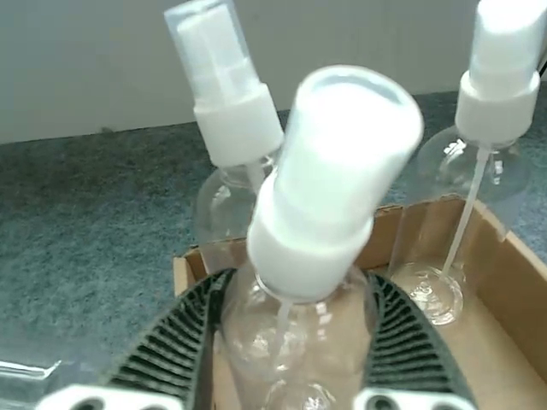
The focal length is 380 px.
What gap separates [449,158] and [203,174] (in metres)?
0.187

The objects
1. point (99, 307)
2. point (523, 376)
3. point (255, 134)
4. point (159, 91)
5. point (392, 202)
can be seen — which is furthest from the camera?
point (159, 91)

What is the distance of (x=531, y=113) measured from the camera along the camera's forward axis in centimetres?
12.3

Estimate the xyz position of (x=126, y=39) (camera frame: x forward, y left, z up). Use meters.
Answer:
(0.291, 0.118, 0.125)

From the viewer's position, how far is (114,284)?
214 millimetres

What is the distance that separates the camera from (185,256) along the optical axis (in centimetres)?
17.4

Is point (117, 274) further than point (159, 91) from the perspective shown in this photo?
No

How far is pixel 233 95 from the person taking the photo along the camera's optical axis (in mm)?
101

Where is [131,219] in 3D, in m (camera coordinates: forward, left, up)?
(0.252, 0.099, -0.009)

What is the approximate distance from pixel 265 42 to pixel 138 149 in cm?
13.5

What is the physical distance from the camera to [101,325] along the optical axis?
195 millimetres

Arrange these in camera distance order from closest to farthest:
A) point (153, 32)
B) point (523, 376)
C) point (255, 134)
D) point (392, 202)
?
point (255, 134) → point (523, 376) → point (392, 202) → point (153, 32)

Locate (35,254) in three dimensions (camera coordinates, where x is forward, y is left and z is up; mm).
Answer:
(231, 148, -29)

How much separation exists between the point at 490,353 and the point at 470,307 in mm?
25

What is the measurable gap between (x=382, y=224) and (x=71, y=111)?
269mm

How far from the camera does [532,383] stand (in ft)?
0.550

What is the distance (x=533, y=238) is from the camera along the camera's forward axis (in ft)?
0.774

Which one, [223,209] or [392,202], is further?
[392,202]

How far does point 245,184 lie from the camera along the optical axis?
0.116m

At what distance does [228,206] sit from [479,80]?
8.8 cm

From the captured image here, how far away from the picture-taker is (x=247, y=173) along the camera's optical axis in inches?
4.43

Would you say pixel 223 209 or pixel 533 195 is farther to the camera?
pixel 533 195

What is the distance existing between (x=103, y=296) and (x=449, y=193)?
17.8cm
